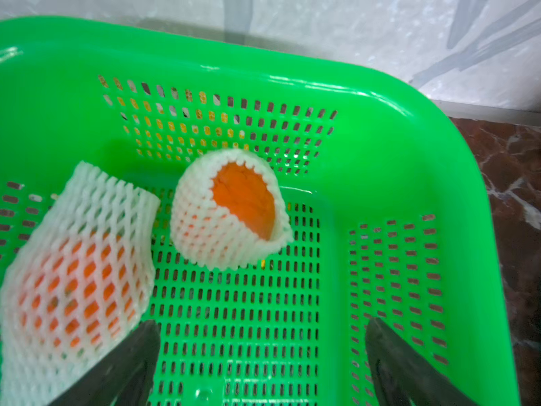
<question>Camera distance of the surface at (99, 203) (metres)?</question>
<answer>around 0.120 metres</answer>
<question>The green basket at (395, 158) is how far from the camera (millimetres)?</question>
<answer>around 133 millimetres</answer>
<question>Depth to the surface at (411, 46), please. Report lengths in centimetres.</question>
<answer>around 22.8 centimetres</answer>
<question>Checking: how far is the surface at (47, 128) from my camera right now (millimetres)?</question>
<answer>around 119 millimetres</answer>
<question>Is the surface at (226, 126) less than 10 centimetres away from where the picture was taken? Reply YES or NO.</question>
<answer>NO</answer>
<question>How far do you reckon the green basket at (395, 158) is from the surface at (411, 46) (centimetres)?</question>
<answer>around 16.6 centimetres</answer>
